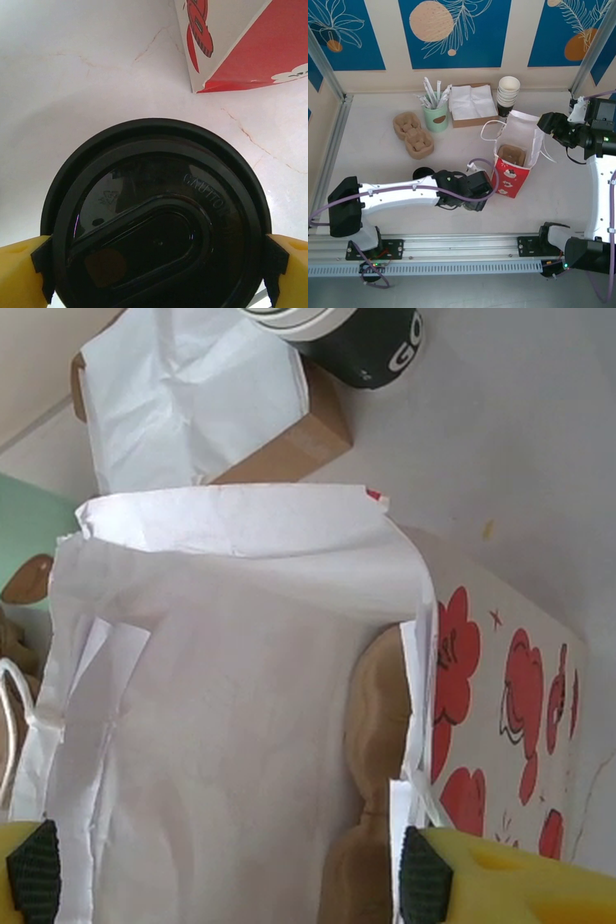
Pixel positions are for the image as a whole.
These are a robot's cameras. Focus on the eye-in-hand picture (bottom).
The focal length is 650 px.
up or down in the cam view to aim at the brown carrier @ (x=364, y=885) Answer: Down
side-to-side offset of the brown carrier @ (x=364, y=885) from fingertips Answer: 74 mm right
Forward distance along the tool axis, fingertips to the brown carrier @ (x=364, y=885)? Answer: 178 mm
